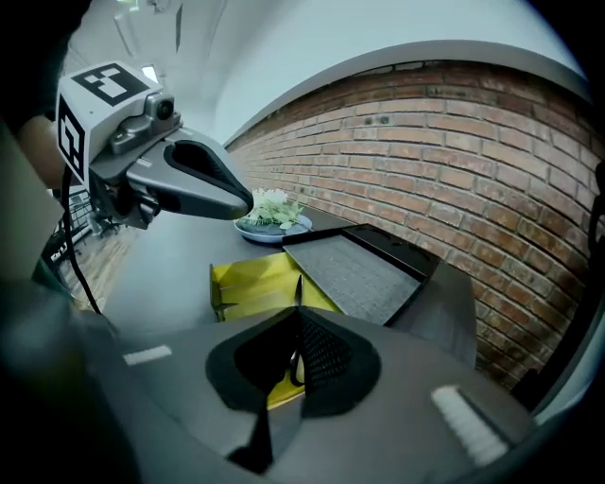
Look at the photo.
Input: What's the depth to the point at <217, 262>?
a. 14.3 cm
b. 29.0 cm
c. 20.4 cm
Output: b. 29.0 cm
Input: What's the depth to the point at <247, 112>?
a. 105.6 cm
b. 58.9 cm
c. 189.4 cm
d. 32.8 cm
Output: a. 105.6 cm
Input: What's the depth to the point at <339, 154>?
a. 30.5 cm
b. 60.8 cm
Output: b. 60.8 cm
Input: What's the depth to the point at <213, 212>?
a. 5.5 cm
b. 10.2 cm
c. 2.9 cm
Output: b. 10.2 cm
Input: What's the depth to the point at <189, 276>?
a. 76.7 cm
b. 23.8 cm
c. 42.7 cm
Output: b. 23.8 cm
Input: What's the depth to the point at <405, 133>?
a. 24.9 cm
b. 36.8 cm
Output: b. 36.8 cm
